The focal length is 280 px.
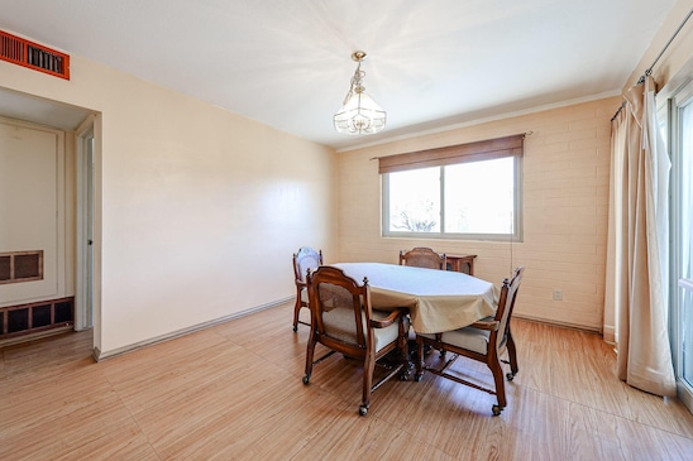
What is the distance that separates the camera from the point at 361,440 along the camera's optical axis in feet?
5.21

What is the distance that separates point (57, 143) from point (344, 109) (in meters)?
3.30

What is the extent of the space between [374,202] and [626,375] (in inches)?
130

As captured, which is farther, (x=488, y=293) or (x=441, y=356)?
(x=441, y=356)

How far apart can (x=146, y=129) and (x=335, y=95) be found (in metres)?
1.89

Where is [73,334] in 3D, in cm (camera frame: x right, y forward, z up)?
(-299, 291, -113)

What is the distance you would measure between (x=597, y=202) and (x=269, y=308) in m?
3.96

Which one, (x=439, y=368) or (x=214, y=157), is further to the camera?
(x=214, y=157)

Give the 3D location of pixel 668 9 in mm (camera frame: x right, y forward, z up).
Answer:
(1971, 1873, 1367)

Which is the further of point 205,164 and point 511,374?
point 205,164

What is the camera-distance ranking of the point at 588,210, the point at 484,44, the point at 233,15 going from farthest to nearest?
the point at 588,210
the point at 484,44
the point at 233,15

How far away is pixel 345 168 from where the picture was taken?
16.4ft

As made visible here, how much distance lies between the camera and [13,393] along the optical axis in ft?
5.99

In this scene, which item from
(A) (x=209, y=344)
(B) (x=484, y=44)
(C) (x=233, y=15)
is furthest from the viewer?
(A) (x=209, y=344)

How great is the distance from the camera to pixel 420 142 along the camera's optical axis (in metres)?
4.20

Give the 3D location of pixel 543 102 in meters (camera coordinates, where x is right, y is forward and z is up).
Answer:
(2.14, 3.26, 1.41)

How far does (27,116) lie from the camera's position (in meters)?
2.65

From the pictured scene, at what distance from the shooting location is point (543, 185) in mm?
3384

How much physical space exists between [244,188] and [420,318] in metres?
2.64

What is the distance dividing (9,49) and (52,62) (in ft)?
0.71

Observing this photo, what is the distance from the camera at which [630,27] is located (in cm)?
203

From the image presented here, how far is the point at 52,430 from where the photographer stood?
60.2 inches

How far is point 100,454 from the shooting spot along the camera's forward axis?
1.40 m
